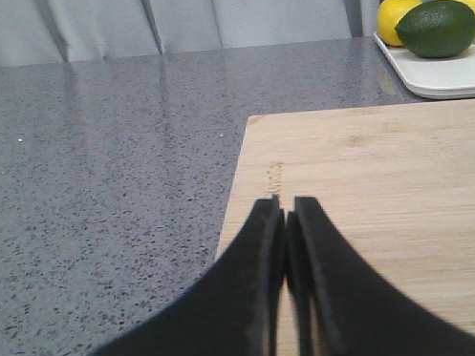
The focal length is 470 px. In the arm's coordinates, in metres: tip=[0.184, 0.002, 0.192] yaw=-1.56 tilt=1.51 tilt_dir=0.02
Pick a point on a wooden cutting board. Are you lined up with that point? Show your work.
Wooden cutting board: pixel (462, 197)
Where the gripper would land if lowered vertically: below the picture
Error right in the picture: about 0.094 m
Error up in the picture: about 0.119 m
Picture right, in the arm's axes = (cos(yaw), sin(yaw)) = (cos(-1.56), sin(-1.56)) = (0.011, -1.000)
Picture up, in the arm's axes = (-sin(yaw), cos(yaw)) = (1.000, 0.011)
Move = error right * picture right + error up * picture up = 0.094 * (0.011, -1.000) + 0.119 * (1.000, 0.011) = (0.120, -0.093) m
Goal = tip + move = (0.184, 0.002) + (0.120, -0.093) = (0.304, -0.091) m
Length of the move = sqrt(0.120^2 + (-0.093)^2) = 0.152 m
Lined up (within 0.02 m)? 0.152 >= 0.02, so no
